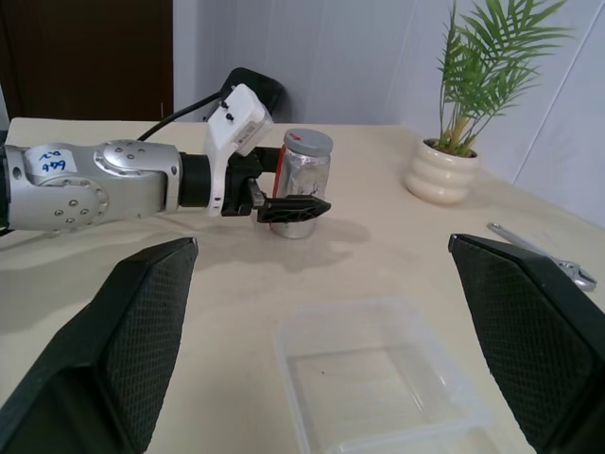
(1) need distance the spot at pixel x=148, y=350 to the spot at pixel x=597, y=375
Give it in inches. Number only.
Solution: 3.0
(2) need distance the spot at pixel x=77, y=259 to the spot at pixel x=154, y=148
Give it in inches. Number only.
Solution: 4.6
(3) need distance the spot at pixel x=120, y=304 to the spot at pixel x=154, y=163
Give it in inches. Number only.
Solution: 9.7
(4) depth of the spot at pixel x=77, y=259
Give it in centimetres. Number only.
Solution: 31.2
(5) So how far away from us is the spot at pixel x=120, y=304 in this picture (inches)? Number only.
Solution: 2.5
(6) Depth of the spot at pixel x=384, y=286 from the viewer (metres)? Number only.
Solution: 0.359
